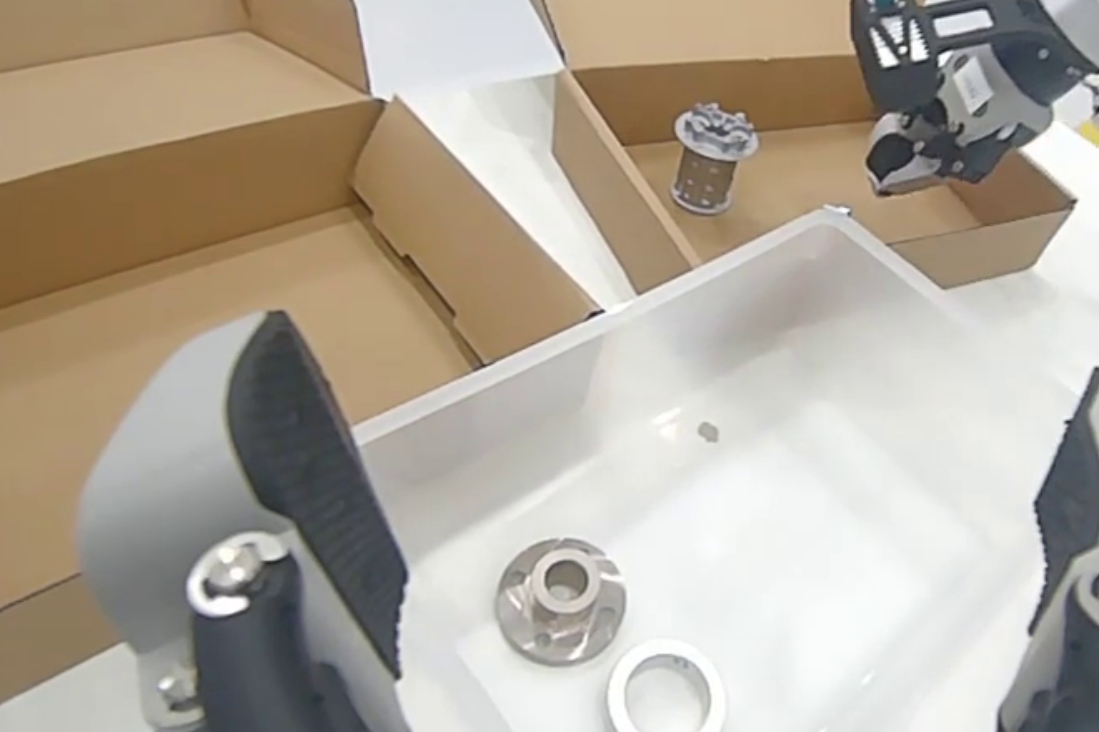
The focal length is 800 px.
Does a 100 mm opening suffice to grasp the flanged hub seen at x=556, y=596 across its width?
yes

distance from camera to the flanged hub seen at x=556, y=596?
356 mm

